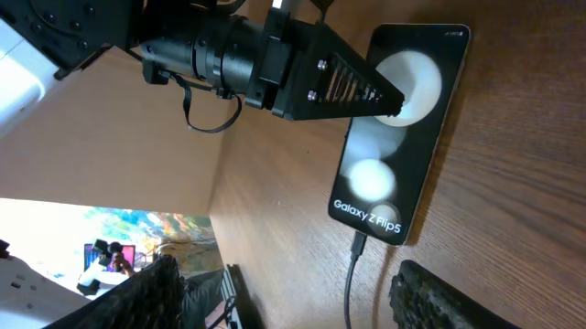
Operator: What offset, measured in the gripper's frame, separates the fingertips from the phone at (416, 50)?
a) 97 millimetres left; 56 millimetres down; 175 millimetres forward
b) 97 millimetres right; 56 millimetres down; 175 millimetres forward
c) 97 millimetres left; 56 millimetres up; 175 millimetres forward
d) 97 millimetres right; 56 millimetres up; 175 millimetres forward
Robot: d
